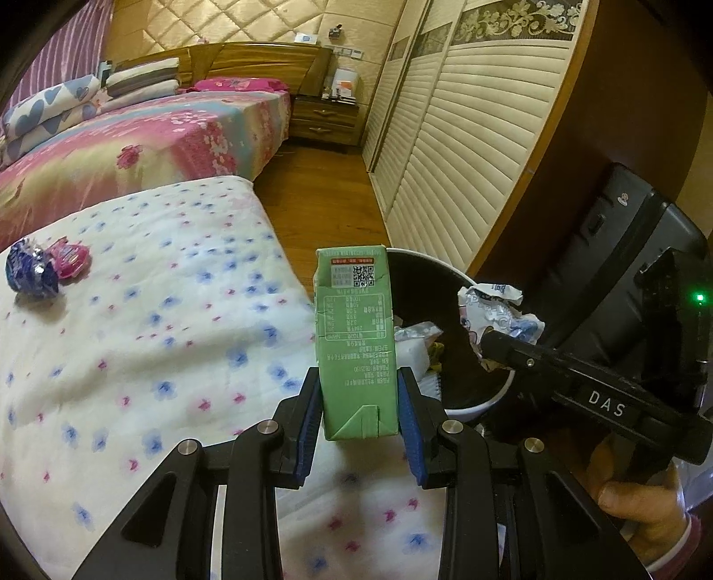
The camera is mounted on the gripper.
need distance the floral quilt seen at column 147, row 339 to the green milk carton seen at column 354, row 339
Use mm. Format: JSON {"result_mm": 139}
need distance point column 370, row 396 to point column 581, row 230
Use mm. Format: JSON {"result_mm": 636}
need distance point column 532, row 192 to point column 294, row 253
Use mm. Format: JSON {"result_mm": 816}
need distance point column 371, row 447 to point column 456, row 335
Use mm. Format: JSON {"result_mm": 178}
